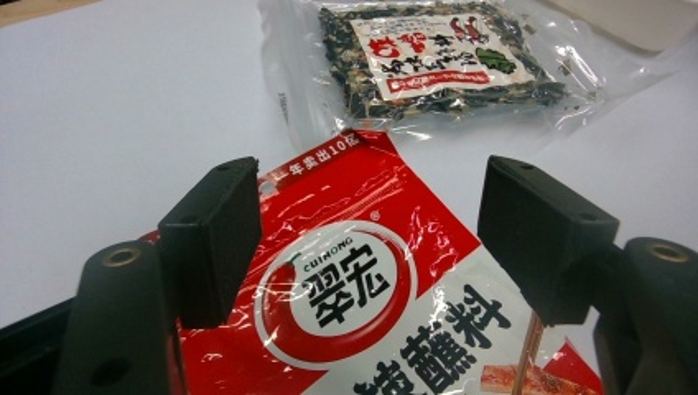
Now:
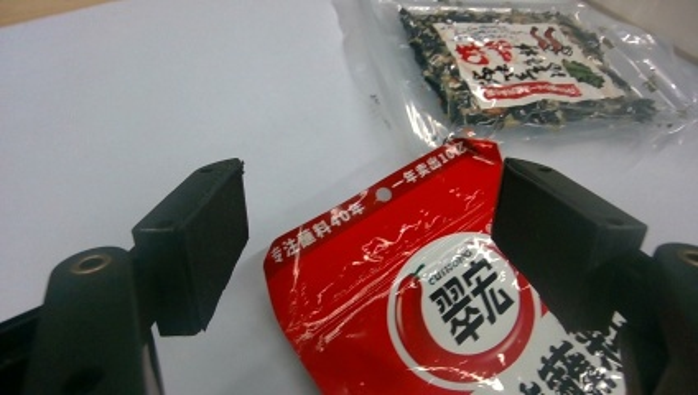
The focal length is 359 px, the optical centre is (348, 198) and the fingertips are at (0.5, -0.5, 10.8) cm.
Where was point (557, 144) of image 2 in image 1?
[464, 131]
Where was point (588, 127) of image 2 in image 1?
[492, 113]
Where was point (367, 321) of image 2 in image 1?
[237, 310]
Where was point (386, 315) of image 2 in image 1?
[254, 302]
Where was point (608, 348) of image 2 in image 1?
[475, 326]
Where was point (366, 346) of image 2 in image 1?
[232, 333]
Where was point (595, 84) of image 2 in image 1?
[505, 71]
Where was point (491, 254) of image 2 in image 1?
[374, 241]
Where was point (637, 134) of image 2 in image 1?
[544, 117]
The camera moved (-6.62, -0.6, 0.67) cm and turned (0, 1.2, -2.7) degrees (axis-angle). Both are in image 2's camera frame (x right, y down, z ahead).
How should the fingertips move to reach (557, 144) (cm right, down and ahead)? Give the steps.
Same point in image 1: (464, 131)
Lens distortion: small
Corrected for the turn = (464, 131) rotated by (0, -1.2, 2.7) degrees = (459, 137)
Shift in x = 459 − 557 = -98 px
Pixels from centre = 459 − 348 = 111 px
Depth = (focal length × move right − pixels from centre × move ahead) / shift = (359 × (-6.62) − 111 × 0.67) / (-98) = (-2376.58 − 74.37) / (-98) = -2450.95 / (-98) = 25.0 cm
Right of the camera ≈ 14.7 cm
Down from the camera ≈ -3.8 cm
From the fingertips = (right, down, depth) − fingertips = (14.7, -3.8, 25.0) − (0.5, -0.5, 10.8) = (14.2, -3.3, 14.2) cm
Between the fingers? no
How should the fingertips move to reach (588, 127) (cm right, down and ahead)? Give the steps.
Same point in image 1: (492, 113)
Lens distortion: small
Corrected for the turn = (492, 113) rotated by (0, -1.2, 2.7) degrees = (487, 120)
Shift in x = 487 − 588 = -101 px
Pixels from centre = 487 − 348 = 139 px
Depth = (focal length × move right − pixels from centre × move ahead) / shift = (359 × (-6.62) − 139 × 0.67) / (-101) = (-2376.58 − 93.13) / (-101) = -2469.71 / (-101) = 24.5 cm
Right of the camera ≈ 16.6 cm
Down from the camera ≈ -4.9 cm
From the fingertips = (right, down, depth) − fingertips = (16.6, -4.9, 24.5) − (0.5, -0.5, 10.8) = (16.1, -4.4, 13.7) cm
Between the fingers? no
